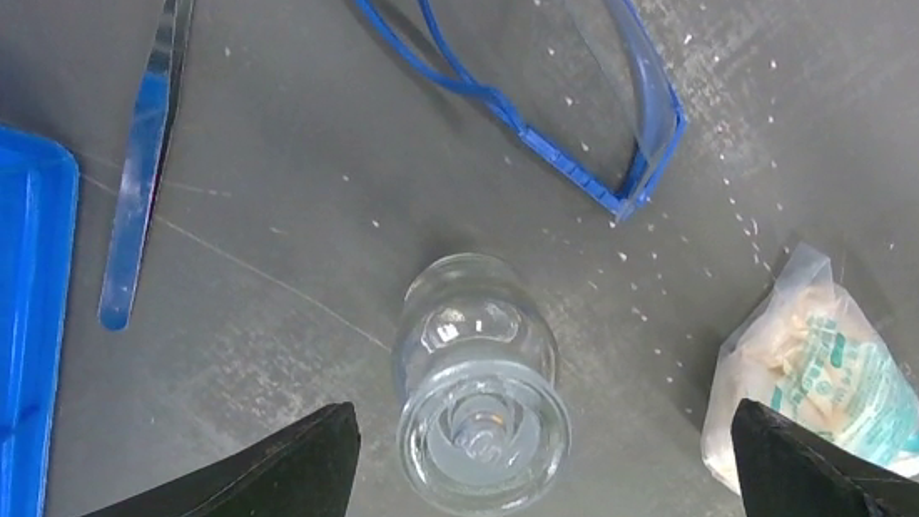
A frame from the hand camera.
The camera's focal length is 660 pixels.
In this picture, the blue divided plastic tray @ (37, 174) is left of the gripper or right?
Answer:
left
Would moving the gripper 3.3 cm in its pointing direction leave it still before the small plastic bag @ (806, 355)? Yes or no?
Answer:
yes
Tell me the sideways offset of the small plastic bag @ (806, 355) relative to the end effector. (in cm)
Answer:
right by 9.2 cm
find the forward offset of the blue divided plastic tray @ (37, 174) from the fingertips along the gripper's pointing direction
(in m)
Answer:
~0.064 m
